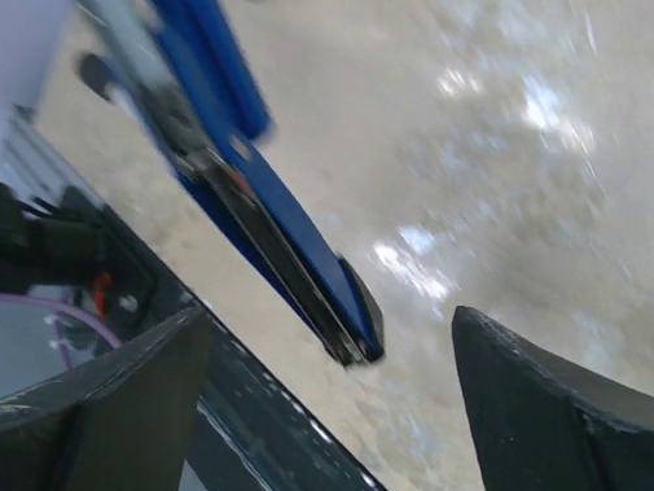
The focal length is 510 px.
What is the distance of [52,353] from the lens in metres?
0.555

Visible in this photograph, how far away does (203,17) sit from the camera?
0.149m

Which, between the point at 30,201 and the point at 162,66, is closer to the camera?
the point at 162,66

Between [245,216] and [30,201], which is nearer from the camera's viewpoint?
[245,216]

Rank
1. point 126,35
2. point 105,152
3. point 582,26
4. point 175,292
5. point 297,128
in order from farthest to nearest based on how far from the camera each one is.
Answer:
point 105,152 > point 175,292 > point 297,128 > point 582,26 > point 126,35

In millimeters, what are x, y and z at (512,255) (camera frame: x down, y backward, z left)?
(6, -272, -99)

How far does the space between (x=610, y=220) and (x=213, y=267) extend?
28.9 cm

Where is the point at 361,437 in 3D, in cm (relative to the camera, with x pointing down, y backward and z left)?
(12.1, -31.9, -2.2)

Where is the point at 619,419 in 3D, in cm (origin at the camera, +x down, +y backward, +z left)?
(2.3, -6.5, -3.8)

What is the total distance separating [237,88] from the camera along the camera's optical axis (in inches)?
6.32

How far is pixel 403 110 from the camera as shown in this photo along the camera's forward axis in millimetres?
321

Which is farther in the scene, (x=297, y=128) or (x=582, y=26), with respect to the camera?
(x=297, y=128)

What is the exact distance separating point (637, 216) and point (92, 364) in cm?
24.1

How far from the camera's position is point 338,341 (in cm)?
22.2

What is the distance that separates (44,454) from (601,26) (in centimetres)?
29.2

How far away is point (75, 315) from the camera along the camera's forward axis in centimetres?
49.8

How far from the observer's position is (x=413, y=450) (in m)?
0.298

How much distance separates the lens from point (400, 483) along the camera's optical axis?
300 millimetres

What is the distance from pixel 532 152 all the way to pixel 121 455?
24.8 centimetres

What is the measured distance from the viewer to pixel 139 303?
456 millimetres

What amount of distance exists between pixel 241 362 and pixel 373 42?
0.811 ft

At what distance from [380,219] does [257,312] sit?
4.88 inches

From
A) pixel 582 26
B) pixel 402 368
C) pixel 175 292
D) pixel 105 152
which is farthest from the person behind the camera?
pixel 105 152
